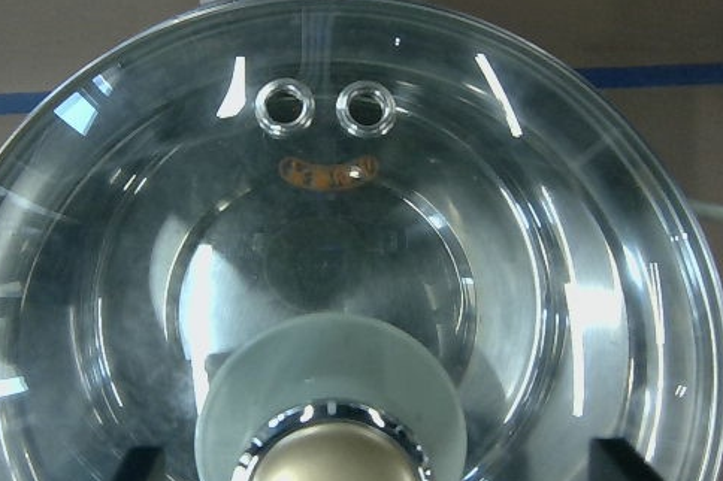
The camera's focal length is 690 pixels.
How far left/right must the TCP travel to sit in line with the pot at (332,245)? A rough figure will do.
left 8 mm
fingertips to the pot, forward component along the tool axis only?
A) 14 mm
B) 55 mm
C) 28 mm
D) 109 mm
D
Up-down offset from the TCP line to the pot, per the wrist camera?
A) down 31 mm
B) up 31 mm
B
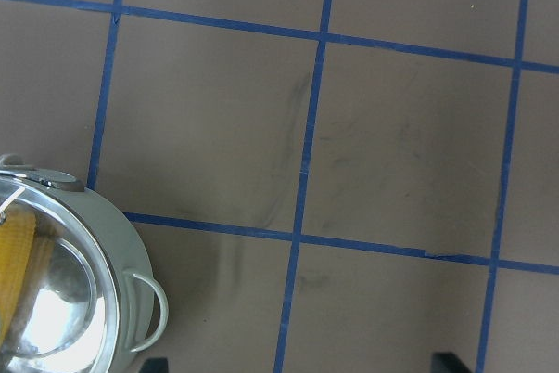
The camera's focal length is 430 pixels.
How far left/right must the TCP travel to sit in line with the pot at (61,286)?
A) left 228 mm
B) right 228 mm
A
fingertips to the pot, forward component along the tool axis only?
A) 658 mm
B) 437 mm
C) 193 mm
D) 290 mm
D
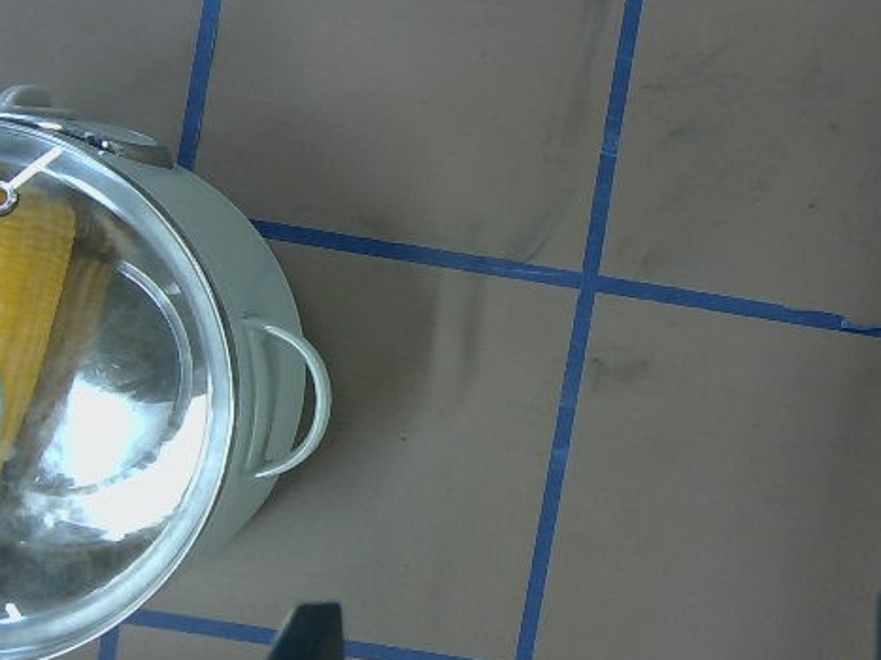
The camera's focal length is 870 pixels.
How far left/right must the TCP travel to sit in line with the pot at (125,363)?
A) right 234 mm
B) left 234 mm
B
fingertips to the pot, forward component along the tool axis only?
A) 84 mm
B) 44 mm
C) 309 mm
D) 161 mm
C
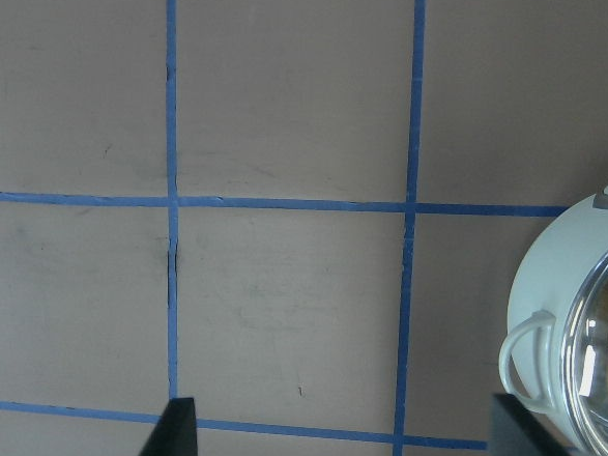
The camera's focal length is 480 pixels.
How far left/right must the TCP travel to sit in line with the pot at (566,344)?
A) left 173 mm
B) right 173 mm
B
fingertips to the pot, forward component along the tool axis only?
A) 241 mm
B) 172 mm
B
